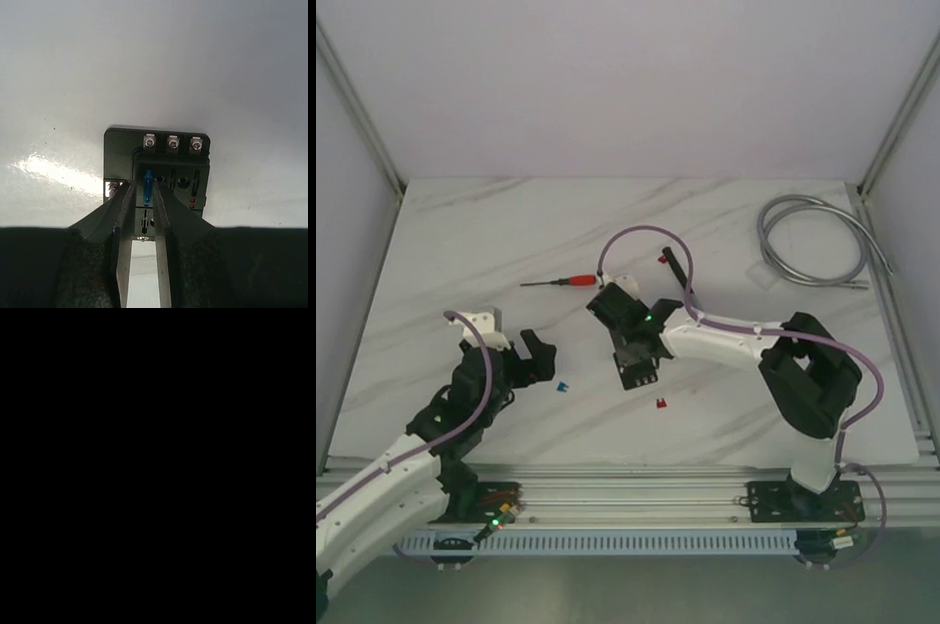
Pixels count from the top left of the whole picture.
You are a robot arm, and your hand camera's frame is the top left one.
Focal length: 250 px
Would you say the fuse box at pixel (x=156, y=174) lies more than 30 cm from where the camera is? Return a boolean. False
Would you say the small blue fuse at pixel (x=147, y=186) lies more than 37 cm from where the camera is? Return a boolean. False
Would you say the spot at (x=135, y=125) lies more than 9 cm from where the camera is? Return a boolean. True
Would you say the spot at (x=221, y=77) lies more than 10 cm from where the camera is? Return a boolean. True
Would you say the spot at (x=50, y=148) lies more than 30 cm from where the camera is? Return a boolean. False
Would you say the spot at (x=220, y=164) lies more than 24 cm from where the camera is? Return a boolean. False
